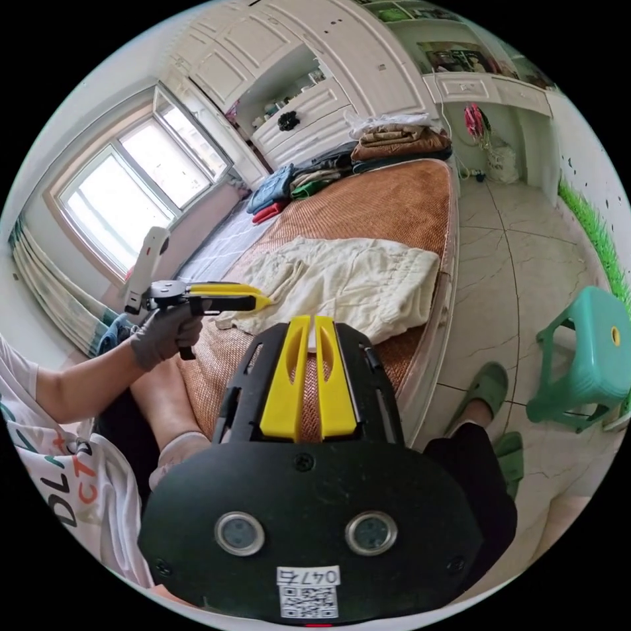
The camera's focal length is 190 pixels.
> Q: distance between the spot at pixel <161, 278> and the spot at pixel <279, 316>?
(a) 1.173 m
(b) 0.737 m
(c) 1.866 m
(c) 1.866 m
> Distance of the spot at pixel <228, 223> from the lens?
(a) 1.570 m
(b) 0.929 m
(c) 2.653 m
(a) 1.570 m
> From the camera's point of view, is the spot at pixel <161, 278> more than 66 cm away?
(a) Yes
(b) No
(a) Yes
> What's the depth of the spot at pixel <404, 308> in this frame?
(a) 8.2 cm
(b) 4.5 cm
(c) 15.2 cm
(c) 15.2 cm
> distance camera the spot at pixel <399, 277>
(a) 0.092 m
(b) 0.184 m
(b) 0.184 m
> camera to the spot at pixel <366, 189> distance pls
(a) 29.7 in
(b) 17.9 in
(b) 17.9 in
